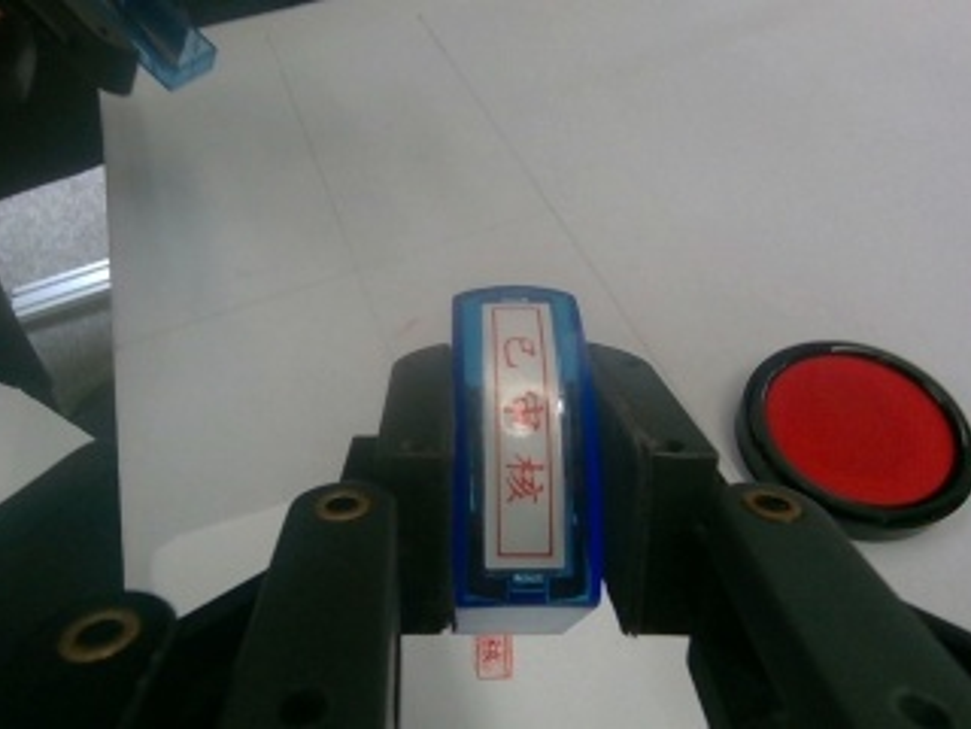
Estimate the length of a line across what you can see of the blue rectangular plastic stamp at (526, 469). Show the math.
Physical size ≈ 5.0 cm
Opposite edges: (525, 286), (528, 630)
Apparent size = sqrt((528 - 525)^2 + (630 - 286)^2) = 344 px
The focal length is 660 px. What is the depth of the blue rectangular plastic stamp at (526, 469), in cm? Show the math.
Depth = focal length * physical size / apparent size = 660 * 5.0 / 344 = 9.6 cm
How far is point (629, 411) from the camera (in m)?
0.084
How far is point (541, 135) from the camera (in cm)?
33.1
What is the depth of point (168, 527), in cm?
22.5
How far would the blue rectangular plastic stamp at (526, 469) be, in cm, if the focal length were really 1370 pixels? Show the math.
Depth = focal length * physical size / apparent size = 1370 * 5.0 / 344 = 19.9 cm
